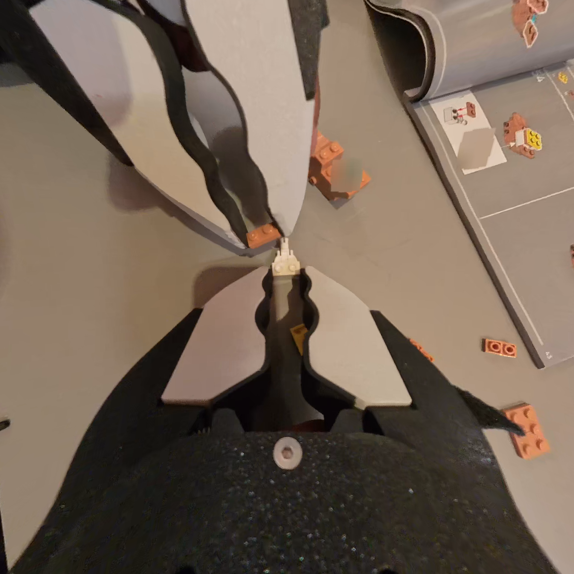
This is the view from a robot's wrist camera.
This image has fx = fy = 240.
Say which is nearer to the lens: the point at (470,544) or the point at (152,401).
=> The point at (470,544)
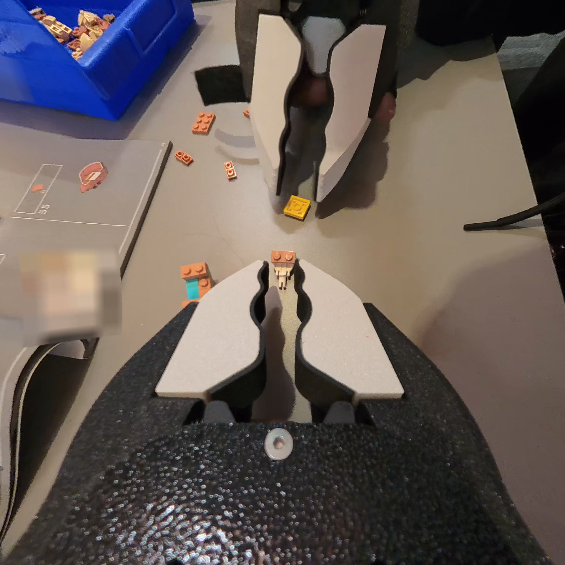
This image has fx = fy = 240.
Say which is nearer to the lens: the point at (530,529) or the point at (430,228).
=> The point at (530,529)
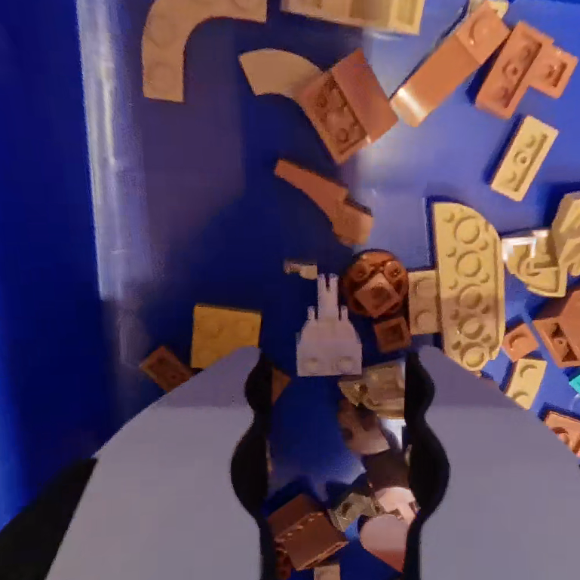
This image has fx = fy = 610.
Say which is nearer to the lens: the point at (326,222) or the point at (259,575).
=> The point at (259,575)
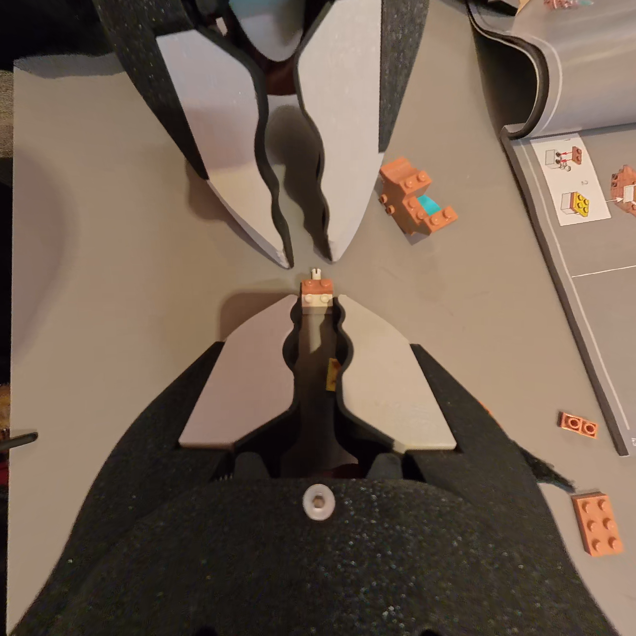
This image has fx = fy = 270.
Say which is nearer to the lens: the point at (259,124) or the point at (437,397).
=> The point at (437,397)
